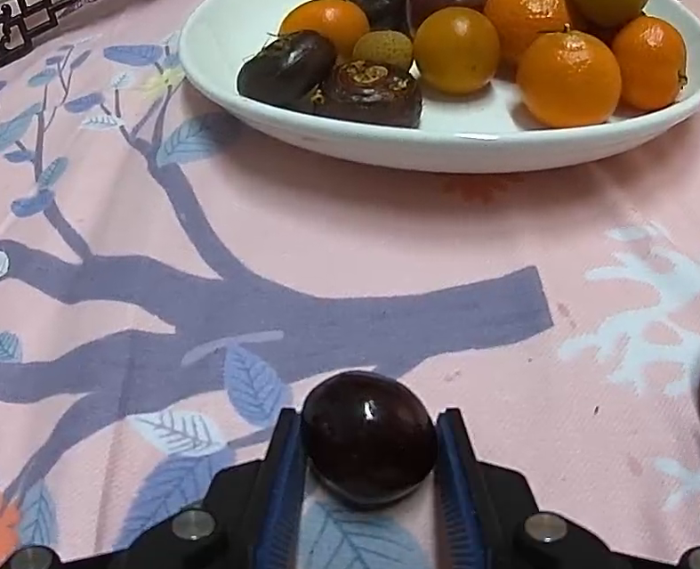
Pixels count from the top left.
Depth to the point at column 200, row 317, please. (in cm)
approx. 16.1 cm
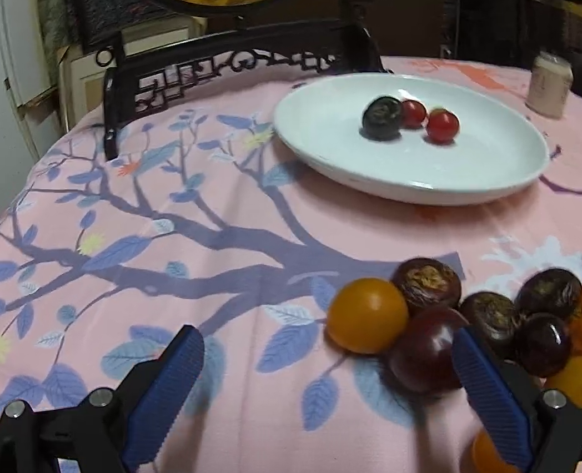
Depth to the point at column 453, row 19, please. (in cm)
approx. 91.3 cm
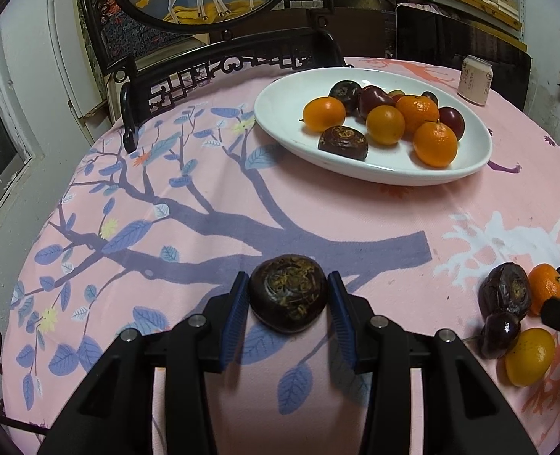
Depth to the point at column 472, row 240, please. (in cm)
approx. 12.9 cm
